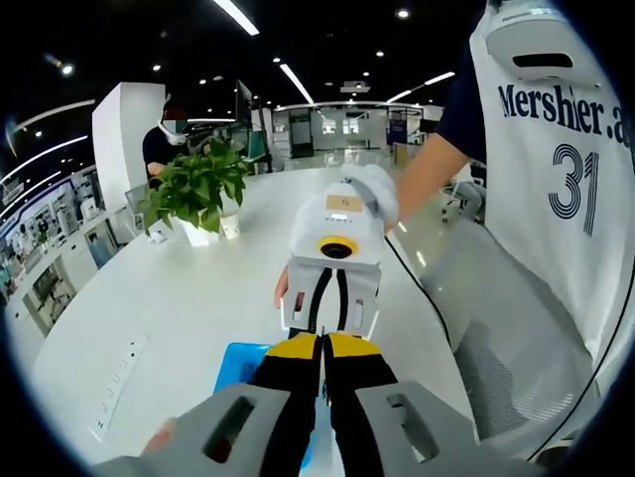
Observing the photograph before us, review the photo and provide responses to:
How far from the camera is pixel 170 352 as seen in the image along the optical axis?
10.79 inches

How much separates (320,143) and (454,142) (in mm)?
5930

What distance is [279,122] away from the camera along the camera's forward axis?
5.290m

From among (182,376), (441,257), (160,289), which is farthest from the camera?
(160,289)

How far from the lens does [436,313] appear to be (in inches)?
13.06

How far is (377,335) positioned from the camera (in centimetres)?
31.2

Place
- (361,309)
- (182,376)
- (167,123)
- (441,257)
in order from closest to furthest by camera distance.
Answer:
(361,309)
(182,376)
(441,257)
(167,123)

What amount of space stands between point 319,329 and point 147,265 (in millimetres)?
638

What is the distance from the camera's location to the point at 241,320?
358 mm

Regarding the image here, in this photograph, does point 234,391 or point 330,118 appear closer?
point 234,391

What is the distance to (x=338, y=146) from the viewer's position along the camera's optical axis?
560.0 centimetres

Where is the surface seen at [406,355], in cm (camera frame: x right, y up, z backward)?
(13.3, -17.8, -26.9)

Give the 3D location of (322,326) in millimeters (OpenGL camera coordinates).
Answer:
(5, -143, -328)

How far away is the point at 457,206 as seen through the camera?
93.73 inches

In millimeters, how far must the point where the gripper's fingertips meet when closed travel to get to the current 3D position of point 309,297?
68

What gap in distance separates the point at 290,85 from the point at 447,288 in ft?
18.601

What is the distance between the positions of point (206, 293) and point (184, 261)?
21.4 centimetres

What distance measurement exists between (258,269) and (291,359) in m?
0.442

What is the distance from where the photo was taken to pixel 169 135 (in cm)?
104.0

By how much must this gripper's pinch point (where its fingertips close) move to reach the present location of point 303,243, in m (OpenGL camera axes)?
(-0.016, 0.056, -0.041)

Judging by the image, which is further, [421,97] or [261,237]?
[421,97]

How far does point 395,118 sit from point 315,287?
6501mm

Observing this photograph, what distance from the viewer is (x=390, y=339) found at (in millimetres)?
301

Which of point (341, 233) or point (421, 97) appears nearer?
point (341, 233)

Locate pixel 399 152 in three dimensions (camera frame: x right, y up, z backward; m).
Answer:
(2.073, 2.291, -4.877)

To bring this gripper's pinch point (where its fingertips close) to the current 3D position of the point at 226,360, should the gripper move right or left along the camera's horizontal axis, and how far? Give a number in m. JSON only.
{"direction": "left", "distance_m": 0.131}

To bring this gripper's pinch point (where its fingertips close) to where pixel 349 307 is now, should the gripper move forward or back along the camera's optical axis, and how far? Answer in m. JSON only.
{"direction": "forward", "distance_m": 0.060}
